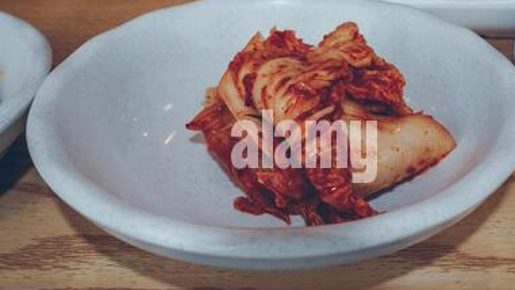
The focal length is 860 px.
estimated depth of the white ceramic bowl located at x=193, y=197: 24.7 cm
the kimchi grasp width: 7.0 cm
